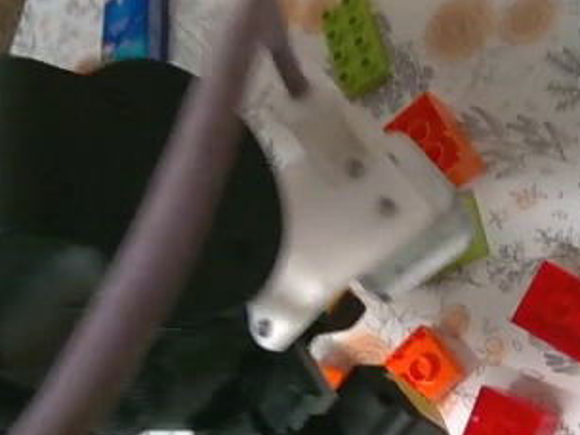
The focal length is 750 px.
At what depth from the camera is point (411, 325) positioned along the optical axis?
0.38 metres

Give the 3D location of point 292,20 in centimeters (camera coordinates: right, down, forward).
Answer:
(0.3, -13.1, 49.6)

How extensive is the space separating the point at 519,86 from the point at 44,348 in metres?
0.29

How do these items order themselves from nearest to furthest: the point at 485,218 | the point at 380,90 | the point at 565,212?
the point at 565,212
the point at 485,218
the point at 380,90

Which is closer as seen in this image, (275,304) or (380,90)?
(275,304)

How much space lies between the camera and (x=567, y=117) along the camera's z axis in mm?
354

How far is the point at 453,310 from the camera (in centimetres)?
36.9

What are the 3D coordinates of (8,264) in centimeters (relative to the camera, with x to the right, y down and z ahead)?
(-4.8, 0.8, 13.1)

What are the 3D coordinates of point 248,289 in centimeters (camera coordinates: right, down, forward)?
(-0.8, 1.4, 14.9)

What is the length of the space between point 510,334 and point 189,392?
181 millimetres

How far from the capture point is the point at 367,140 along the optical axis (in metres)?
0.23

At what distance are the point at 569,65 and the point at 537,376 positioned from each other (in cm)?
15.2

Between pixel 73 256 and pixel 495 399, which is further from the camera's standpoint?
pixel 495 399

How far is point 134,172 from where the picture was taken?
0.14 meters

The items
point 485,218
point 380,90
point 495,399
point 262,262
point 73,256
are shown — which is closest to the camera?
point 73,256

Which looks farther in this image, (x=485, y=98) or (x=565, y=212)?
(x=485, y=98)

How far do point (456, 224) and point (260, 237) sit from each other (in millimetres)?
98

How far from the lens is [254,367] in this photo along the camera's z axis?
23.9 centimetres

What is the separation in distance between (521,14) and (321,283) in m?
0.23

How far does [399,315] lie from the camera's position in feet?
1.27

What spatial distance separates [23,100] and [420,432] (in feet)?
0.57

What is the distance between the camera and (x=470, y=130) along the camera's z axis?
387 millimetres

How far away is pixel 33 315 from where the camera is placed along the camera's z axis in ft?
0.48
